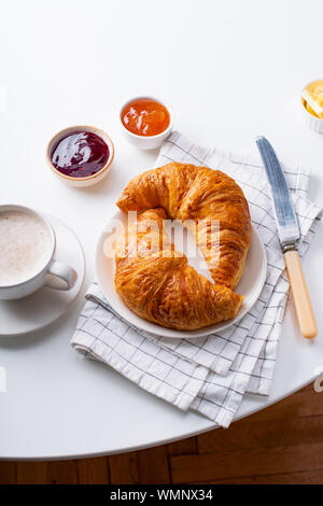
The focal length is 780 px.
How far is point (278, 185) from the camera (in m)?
0.877
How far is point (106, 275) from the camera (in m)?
0.811
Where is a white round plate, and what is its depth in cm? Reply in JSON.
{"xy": [244, 284], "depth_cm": 81.8}
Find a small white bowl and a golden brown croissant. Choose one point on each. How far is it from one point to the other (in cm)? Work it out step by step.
Small white bowl: at (88, 178), depth ≈ 87.1 cm
Golden brown croissant: at (197, 207), depth ≈ 83.0 cm
Difference across the image ≈ 12.4 cm
Depth difference = 87.1 - 83.0 = 4.1 cm
Total distance = sqrt(difference across the image^2 + depth difference^2) = sqrt(12.4^2 + 4.1^2) = 13.1 cm
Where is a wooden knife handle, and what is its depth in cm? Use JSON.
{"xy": [300, 295], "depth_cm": 80.5}
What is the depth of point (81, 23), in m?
1.027
